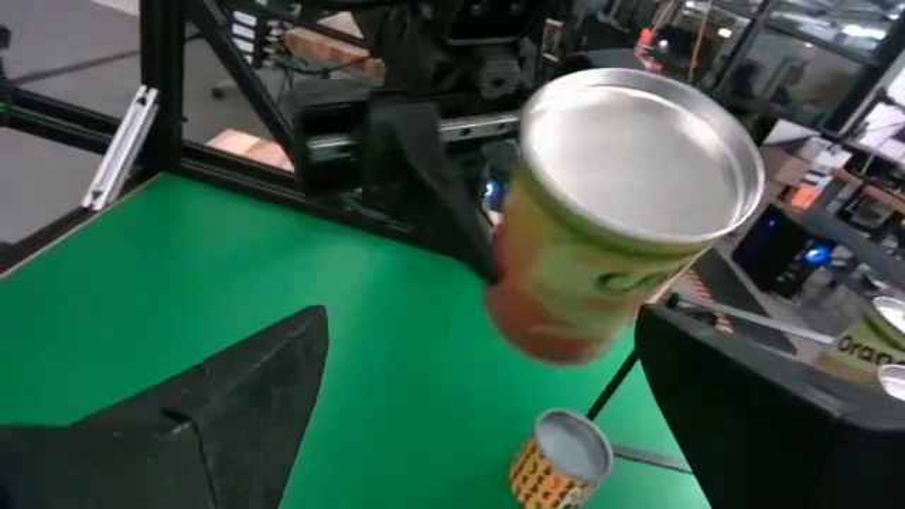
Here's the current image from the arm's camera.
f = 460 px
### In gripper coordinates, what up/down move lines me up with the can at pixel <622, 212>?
22 millimetres up

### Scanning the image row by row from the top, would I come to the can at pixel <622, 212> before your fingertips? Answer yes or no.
yes

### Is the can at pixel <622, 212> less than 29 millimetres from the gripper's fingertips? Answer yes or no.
no

